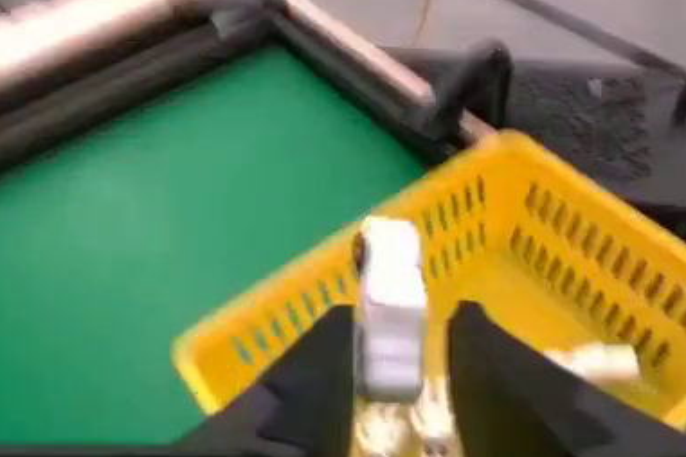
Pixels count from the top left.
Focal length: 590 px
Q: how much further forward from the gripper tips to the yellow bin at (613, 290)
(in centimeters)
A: around 10.2 cm
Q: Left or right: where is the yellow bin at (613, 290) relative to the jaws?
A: right
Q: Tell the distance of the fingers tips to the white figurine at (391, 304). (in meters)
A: around 0.014 m
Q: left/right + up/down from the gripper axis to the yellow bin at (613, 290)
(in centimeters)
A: 9.0 cm right / 4.2 cm down
